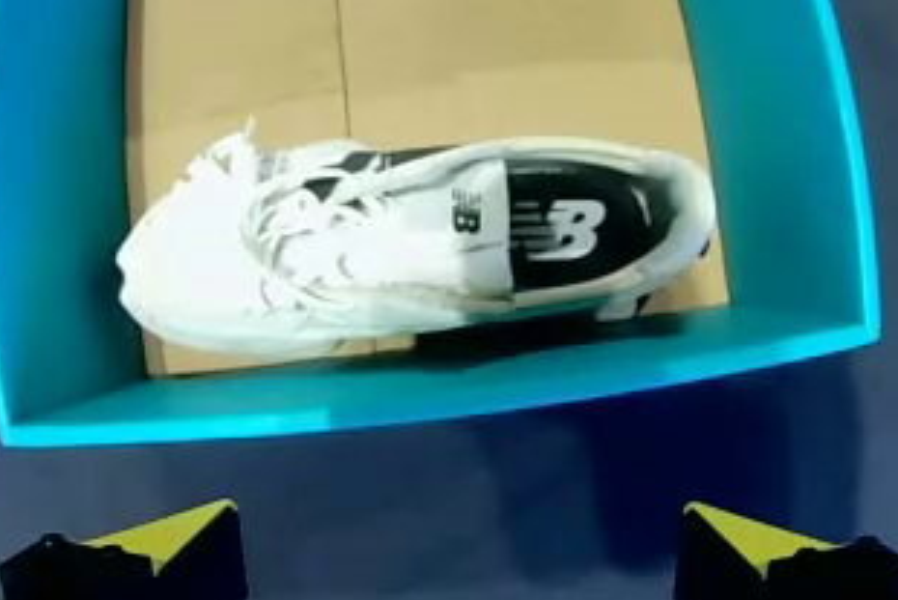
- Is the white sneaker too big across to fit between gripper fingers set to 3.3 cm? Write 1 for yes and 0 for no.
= 1
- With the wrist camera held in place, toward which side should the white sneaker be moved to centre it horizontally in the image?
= right
